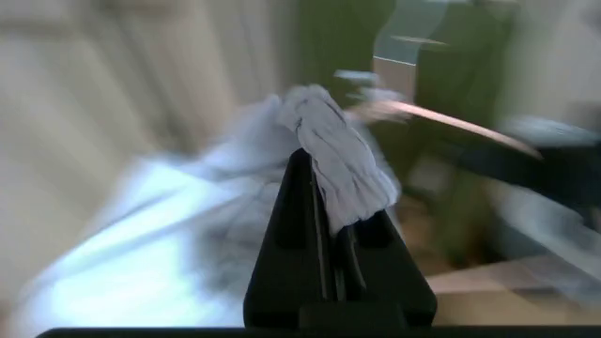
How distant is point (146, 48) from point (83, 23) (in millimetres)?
112

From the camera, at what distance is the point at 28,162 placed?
2.662 ft

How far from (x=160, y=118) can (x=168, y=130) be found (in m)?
0.042

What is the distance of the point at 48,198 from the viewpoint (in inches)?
35.25

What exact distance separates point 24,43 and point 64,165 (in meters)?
0.396

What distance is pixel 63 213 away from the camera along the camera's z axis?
0.953 meters

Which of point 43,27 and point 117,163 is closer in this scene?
point 43,27

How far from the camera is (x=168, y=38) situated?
68.0 cm

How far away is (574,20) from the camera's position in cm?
80.5

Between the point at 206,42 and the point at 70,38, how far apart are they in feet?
0.866

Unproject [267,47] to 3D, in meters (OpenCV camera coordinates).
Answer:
(-0.060, -0.280, 0.694)

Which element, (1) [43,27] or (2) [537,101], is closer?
(1) [43,27]

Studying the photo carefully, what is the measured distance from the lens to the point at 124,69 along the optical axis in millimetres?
662

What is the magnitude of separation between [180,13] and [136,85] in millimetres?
190

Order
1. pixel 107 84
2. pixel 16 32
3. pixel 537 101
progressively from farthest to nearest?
pixel 537 101 > pixel 107 84 > pixel 16 32

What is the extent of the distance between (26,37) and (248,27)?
1.341 feet

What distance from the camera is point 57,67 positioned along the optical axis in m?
0.630

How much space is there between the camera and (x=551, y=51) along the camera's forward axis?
2.848 feet

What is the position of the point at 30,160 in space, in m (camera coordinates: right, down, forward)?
(-0.688, -0.030, 0.809)

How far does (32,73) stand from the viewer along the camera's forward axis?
0.607 m

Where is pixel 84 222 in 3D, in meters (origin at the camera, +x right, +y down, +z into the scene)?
(-0.687, 0.171, 1.016)

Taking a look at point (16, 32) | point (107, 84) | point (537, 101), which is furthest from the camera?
point (537, 101)
